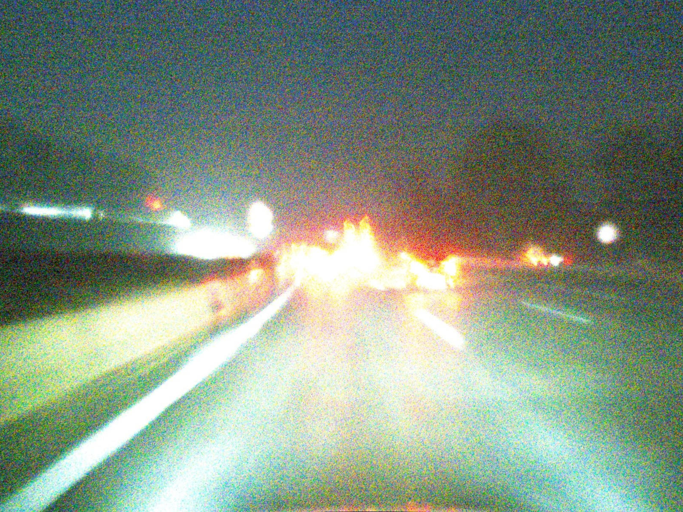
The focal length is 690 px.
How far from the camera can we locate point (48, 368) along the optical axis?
7.42 metres

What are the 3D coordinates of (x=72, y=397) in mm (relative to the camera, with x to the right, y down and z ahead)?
(-2990, 1505, 7806)

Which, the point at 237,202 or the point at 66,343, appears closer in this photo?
the point at 66,343

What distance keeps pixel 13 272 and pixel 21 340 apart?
2975mm

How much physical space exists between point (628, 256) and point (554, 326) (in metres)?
22.7

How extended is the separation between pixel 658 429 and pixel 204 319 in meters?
10.5

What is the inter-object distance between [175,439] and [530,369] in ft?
17.1

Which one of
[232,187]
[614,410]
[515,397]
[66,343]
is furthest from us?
[232,187]

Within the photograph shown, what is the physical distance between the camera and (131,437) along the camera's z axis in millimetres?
5906

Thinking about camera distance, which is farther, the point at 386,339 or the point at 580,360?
the point at 386,339

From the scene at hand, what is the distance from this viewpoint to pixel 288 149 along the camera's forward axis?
36.5 m

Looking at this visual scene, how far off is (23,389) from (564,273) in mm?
32494

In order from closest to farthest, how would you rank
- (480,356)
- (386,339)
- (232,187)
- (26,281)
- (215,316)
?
(26,281) < (480,356) < (386,339) < (215,316) < (232,187)

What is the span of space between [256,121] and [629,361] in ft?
94.3

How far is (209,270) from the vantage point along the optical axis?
2102 cm

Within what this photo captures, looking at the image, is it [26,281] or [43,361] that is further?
[26,281]

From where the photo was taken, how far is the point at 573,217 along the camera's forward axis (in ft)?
117

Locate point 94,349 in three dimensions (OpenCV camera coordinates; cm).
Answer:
(-313, 113, 885)

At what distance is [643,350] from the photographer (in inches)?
419

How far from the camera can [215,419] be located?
6.55m

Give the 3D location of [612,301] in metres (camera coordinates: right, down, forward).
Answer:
(13.97, 2.22, 35.00)

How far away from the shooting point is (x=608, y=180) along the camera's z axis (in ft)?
115

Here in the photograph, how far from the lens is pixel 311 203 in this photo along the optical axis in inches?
1450
